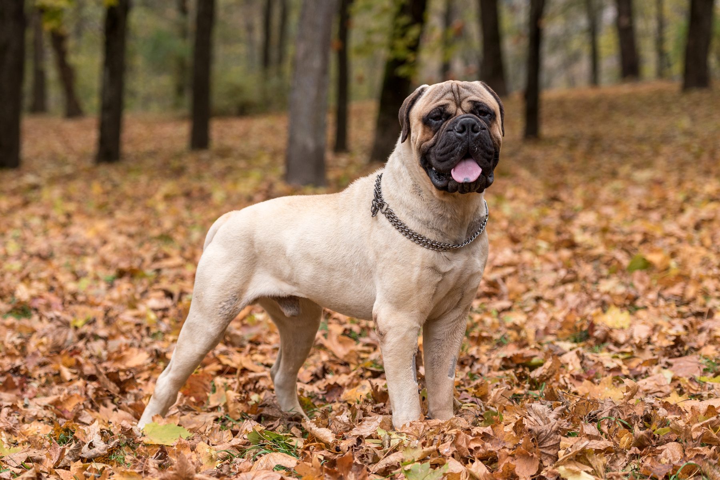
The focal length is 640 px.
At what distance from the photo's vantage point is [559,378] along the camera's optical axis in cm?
407

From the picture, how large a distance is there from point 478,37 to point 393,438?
4521 cm

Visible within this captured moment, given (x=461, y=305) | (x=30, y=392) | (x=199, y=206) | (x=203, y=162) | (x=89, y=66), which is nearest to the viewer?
(x=461, y=305)

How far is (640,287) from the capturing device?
5820 mm

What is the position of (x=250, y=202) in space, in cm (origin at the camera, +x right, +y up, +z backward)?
(-174, 59, -1016)

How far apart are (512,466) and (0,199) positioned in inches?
426

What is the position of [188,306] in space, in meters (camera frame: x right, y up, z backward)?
(-1.60, -0.62, -5.95)

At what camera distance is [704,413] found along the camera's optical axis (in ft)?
10.6

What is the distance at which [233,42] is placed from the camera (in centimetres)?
3625

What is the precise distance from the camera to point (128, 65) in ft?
91.9

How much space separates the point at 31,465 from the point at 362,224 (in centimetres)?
210

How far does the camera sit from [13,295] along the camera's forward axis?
6461 millimetres

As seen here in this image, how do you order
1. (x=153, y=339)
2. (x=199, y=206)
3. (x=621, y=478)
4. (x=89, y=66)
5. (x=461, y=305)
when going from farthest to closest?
(x=89, y=66), (x=199, y=206), (x=153, y=339), (x=461, y=305), (x=621, y=478)

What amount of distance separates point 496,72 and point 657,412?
18.7 metres

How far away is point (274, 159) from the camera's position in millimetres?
14500

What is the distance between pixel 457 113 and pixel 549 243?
182 inches

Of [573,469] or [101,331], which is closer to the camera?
[573,469]

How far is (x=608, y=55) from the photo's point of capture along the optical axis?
4556 cm

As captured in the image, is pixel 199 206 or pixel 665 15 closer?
pixel 199 206

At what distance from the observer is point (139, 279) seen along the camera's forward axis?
7.06 metres

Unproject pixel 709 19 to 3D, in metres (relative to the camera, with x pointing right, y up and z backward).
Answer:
(9.51, 5.99, -17.42)

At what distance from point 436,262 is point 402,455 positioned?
935 millimetres

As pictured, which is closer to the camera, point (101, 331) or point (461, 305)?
point (461, 305)
